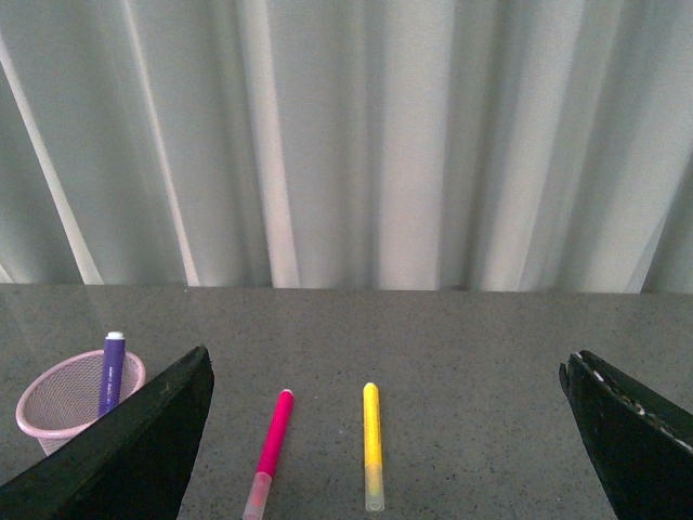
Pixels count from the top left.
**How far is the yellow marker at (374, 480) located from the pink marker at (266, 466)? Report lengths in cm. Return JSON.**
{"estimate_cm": 9.5}

